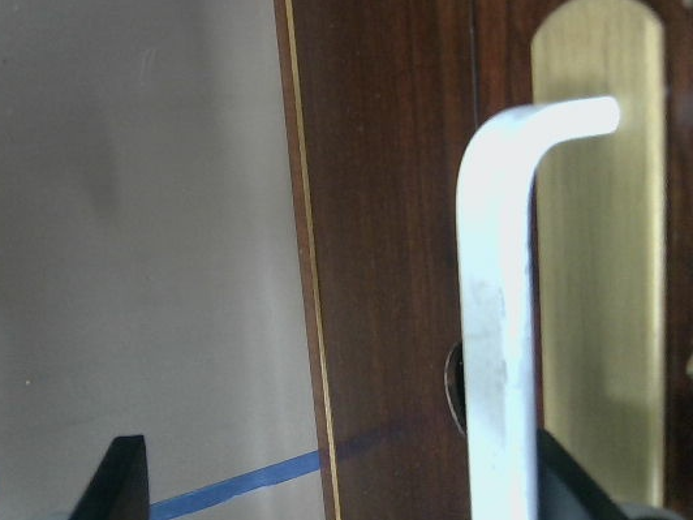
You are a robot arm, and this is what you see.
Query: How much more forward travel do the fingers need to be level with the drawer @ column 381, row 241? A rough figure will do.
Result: Something like 6 cm.
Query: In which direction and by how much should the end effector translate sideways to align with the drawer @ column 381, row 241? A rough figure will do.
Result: Roughly 2 cm to the right for the drawer @ column 381, row 241.
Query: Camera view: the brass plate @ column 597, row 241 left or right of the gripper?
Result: right
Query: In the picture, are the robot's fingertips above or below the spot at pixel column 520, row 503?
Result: In the picture, the robot's fingertips are above the spot at pixel column 520, row 503.
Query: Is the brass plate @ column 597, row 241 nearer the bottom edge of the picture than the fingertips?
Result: No.
